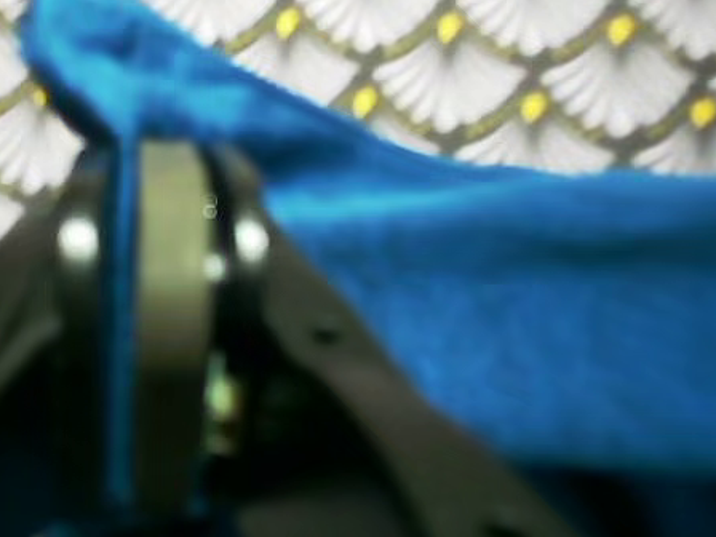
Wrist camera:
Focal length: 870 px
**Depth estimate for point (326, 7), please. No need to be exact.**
0.22 m

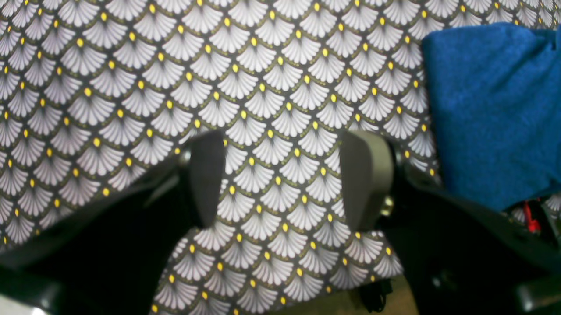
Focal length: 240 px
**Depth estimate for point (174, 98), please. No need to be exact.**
0.20 m

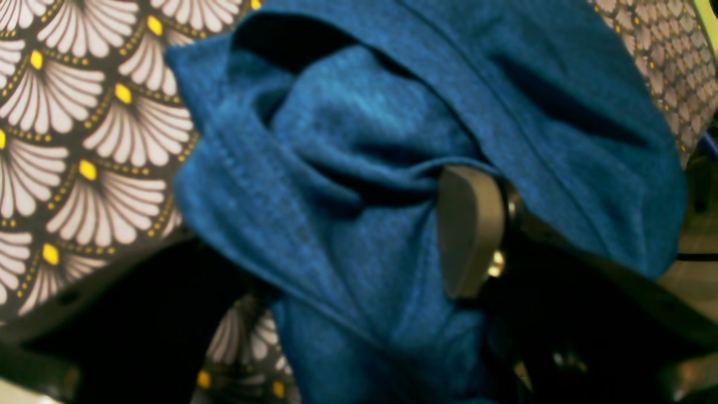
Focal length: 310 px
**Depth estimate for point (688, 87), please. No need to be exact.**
0.20 m

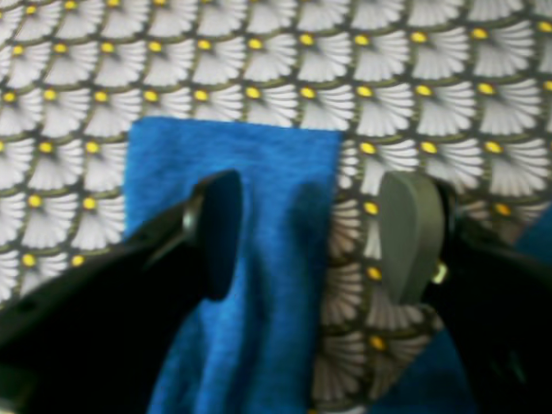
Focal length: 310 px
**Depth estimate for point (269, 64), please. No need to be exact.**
0.16 m

